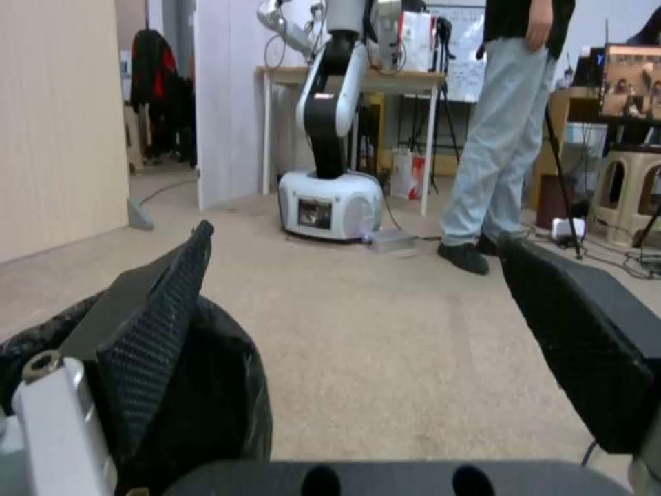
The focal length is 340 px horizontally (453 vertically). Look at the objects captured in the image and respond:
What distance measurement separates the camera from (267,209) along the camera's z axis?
80.08 inches

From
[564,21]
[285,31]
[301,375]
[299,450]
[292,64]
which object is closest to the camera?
[299,450]

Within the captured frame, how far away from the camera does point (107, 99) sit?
1.438 metres

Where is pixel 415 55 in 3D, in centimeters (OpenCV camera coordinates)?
(51.2, -88.4, 203.9)

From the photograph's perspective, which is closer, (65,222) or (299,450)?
(299,450)

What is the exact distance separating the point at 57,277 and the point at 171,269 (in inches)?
50.60

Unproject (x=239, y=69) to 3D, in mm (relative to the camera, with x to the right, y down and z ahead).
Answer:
(-576, -827, 2064)

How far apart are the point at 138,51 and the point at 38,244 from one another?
9.066 feet

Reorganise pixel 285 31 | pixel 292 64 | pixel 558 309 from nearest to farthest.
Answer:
pixel 558 309 → pixel 285 31 → pixel 292 64

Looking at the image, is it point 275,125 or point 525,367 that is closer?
point 525,367

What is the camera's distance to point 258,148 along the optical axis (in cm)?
237.3

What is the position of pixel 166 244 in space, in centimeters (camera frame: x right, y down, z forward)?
(-70.7, -1.1, 141.8)

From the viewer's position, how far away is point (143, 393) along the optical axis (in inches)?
3.00

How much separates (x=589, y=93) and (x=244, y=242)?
7.163 ft

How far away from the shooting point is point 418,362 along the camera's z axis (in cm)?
80.3

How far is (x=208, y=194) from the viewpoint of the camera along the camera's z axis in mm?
1998

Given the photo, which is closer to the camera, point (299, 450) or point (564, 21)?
point (299, 450)

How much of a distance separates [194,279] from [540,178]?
2.475 meters

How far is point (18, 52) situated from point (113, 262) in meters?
0.619

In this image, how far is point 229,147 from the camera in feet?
6.877

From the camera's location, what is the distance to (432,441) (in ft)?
1.952

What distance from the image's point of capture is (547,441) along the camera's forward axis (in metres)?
0.606

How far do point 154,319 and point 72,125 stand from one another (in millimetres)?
1630
